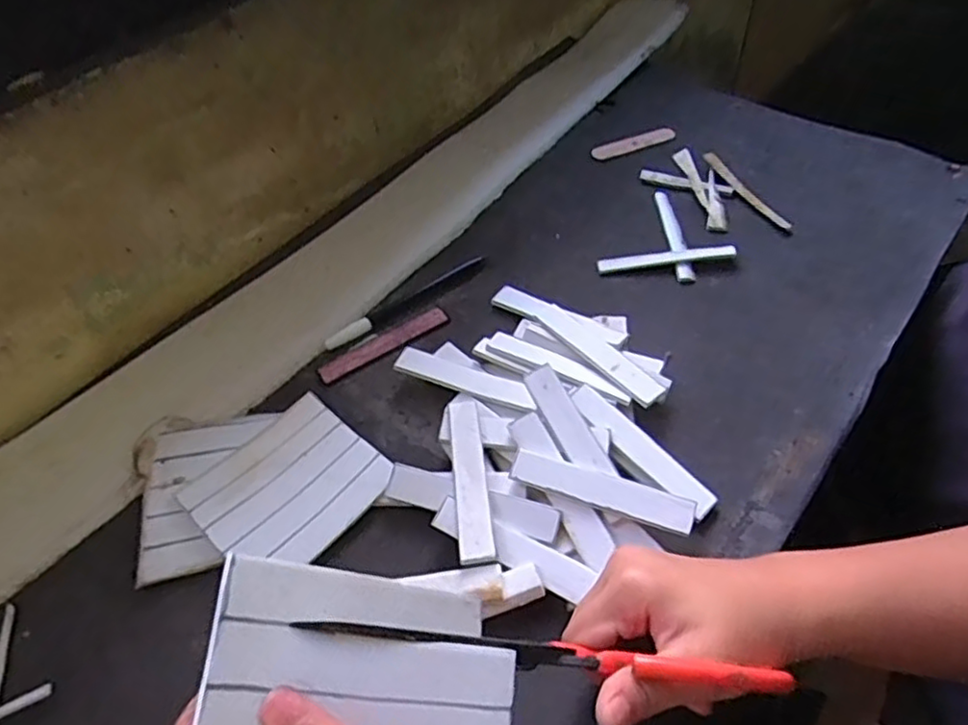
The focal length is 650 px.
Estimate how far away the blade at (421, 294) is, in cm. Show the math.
Opposite edges: (368, 320), (485, 259)
Physical size: about 10.6 cm
Apparent size = sqrt((485 - 368)^2 + (320 - 259)^2) = 132 px
Depth = focal length * physical size / apparent size = 650 * 10.6 / 132 = 52.2 cm
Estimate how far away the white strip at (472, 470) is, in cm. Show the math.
Opposite edges: (460, 395), (477, 564)
Physical size: about 10.4 cm
Apparent size = sqrt((477 - 460)^2 + (564 - 395)^2) = 170 px
Depth = focal length * physical size / apparent size = 650 * 10.4 / 170 = 39.8 cm
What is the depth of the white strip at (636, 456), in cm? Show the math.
Opposite edges: (571, 392), (707, 514)
Physical size: about 11.5 cm
Apparent size = sqrt((707 - 571)^2 + (514 - 392)^2) = 183 px
Depth = focal length * physical size / apparent size = 650 * 11.5 / 183 = 40.8 cm
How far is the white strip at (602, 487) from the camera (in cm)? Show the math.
Opposite edges: (514, 461), (693, 521)
Physical size: about 11.2 cm
Apparent size = sqrt((693 - 514)^2 + (521 - 461)^2) = 189 px
Depth = focal length * physical size / apparent size = 650 * 11.2 / 189 = 38.5 cm
